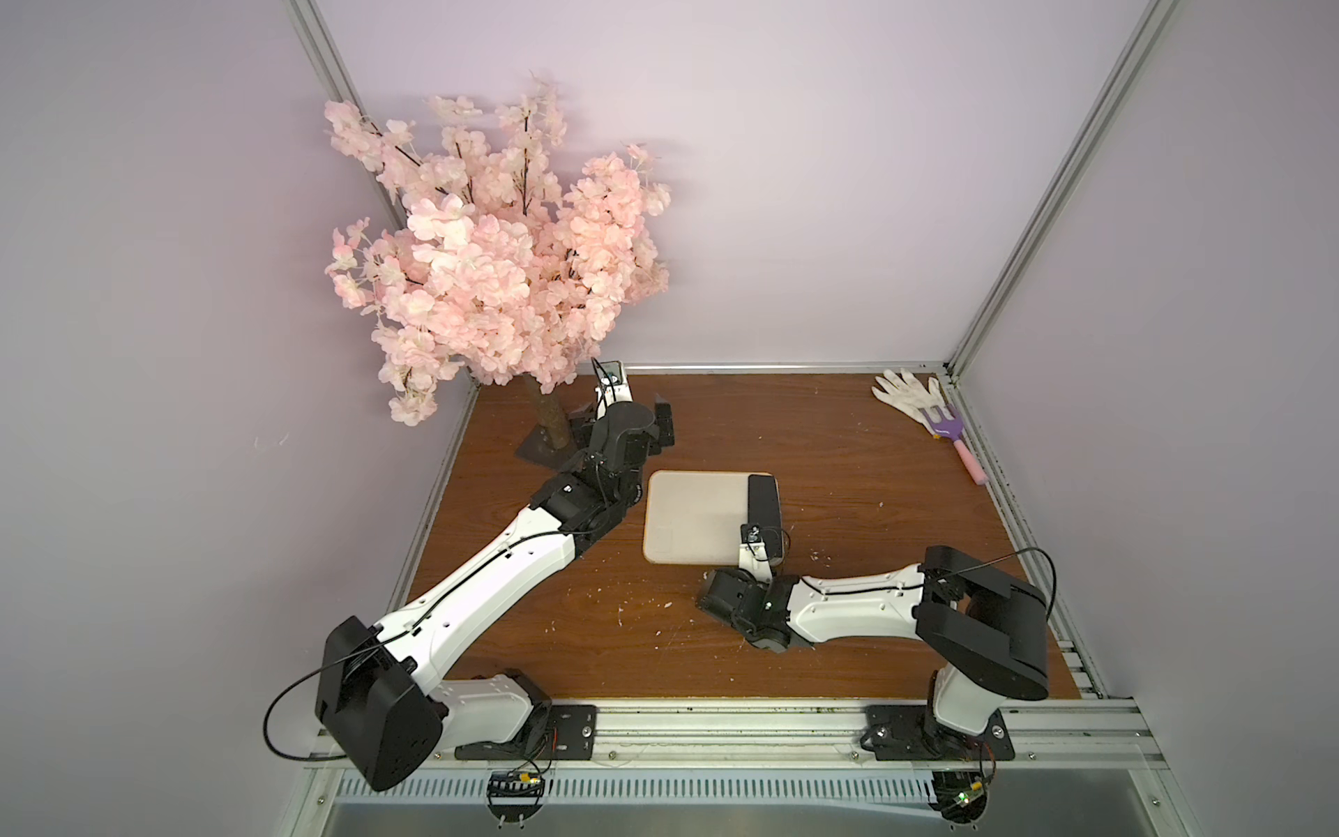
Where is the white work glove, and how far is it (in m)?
(903, 394), 1.179 m
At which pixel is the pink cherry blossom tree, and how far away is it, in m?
(494, 247), 0.558 m
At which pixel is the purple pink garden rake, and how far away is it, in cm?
(950, 426), 111.1 cm
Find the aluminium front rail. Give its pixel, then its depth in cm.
(634, 732), 76.7 cm
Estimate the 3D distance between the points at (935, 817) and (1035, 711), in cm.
23.6
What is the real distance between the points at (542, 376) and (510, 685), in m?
0.449
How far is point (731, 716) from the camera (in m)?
0.773
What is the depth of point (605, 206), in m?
0.713
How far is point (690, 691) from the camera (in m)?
0.797
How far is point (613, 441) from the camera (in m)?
0.537
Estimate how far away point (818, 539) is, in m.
0.956
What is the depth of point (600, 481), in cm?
56.3
